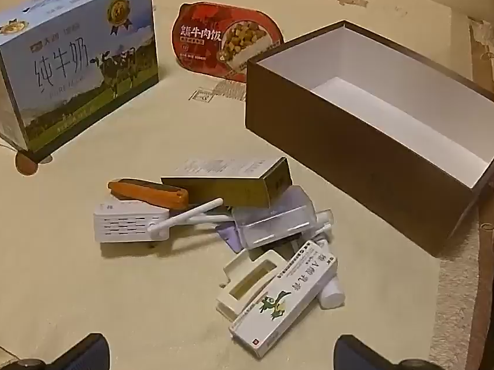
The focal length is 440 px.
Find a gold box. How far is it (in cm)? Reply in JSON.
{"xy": [235, 184], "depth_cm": 46.9}
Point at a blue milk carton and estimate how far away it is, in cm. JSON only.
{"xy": [65, 62], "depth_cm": 55.8}
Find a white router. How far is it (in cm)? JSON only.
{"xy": [132, 227], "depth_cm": 47.7}
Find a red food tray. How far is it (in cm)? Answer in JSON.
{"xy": [223, 36], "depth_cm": 71.0}
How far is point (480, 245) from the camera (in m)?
0.508
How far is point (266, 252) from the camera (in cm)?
49.3
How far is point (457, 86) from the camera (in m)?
0.576
